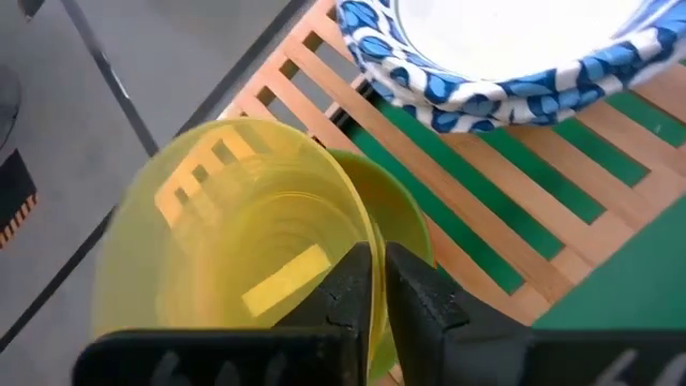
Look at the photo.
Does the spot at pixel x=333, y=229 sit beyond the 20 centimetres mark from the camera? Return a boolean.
False
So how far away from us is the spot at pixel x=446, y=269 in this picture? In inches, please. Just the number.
7.9
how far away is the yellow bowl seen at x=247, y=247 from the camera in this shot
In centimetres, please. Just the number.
16.0
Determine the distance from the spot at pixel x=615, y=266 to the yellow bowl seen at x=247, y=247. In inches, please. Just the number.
11.7
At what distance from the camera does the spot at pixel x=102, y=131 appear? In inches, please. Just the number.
72.3
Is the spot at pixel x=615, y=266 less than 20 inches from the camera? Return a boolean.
True
